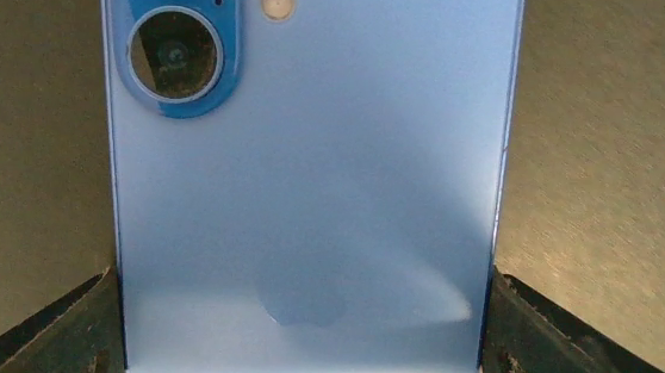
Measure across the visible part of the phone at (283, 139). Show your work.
Actual size ≈ 6.8 cm
Edge pixels: (110, 139), (508, 139)
Apparent size = 508 - 110 = 398 px
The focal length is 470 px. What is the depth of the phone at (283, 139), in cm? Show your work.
Distance = focal length × actual size / apparent size = 470 × 6.8 / 398 = 8.0 cm
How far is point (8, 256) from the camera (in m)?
0.096
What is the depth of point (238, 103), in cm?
7.9
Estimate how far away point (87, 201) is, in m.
0.094
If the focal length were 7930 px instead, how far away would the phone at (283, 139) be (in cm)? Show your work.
Distance = focal length × actual size / apparent size = 7930 × 6.8 / 398 = 135.5 cm
